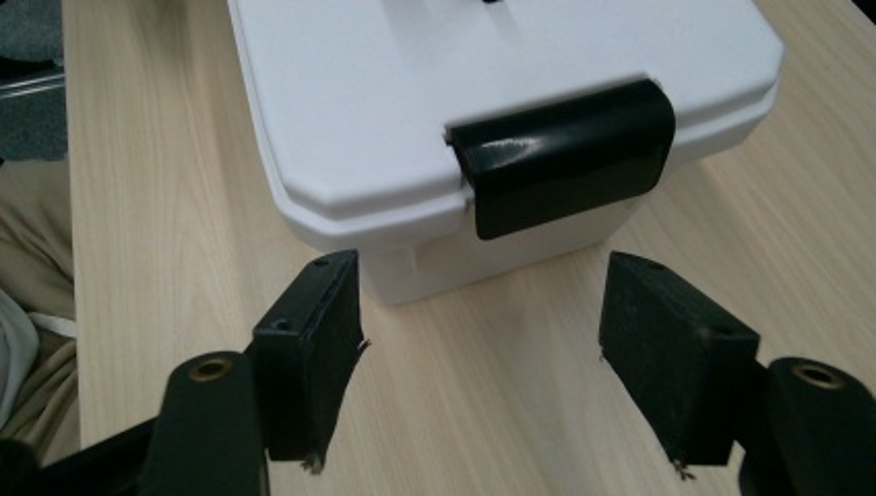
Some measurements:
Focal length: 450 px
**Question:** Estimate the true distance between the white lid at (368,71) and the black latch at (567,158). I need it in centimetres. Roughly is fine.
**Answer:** 7 cm.

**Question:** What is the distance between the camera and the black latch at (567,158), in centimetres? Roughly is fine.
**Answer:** 14 cm.

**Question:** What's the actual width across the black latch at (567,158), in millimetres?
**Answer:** 37 mm.

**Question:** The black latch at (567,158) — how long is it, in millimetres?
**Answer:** 67 mm.

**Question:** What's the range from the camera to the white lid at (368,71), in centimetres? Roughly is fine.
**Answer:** 15 cm.

